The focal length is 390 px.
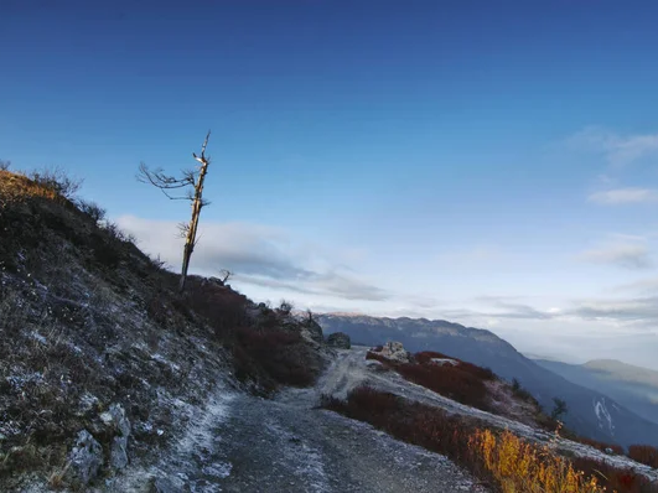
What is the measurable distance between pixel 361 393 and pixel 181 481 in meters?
15.8

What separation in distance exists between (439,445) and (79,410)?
12527mm

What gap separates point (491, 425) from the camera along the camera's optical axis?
779 inches

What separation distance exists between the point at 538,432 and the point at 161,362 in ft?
69.1

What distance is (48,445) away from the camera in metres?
6.81

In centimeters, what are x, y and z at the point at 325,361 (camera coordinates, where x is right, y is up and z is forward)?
(-38, -1198, 4043)

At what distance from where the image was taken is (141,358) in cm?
1434

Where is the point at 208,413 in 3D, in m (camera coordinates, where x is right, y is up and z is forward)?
(-4.47, -6.21, 14.42)

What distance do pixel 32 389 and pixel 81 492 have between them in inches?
94.2

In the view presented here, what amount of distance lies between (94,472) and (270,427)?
27.2 feet

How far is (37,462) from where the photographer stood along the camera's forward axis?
6.37m

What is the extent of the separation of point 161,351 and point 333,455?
8532 mm

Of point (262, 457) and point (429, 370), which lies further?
point (429, 370)

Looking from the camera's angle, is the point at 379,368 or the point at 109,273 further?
the point at 379,368

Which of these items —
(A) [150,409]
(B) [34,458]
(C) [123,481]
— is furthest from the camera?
(A) [150,409]

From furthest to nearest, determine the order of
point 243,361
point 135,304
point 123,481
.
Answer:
point 243,361 → point 135,304 → point 123,481

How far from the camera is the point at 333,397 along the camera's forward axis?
24.6 meters

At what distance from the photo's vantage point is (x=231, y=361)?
23486mm

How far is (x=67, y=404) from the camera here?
8.01 m

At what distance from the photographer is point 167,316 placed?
71.2ft

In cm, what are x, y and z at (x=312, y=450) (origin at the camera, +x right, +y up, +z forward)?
(-56, -707, 1343)

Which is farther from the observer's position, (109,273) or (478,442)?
(109,273)

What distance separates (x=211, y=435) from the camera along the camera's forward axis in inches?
484
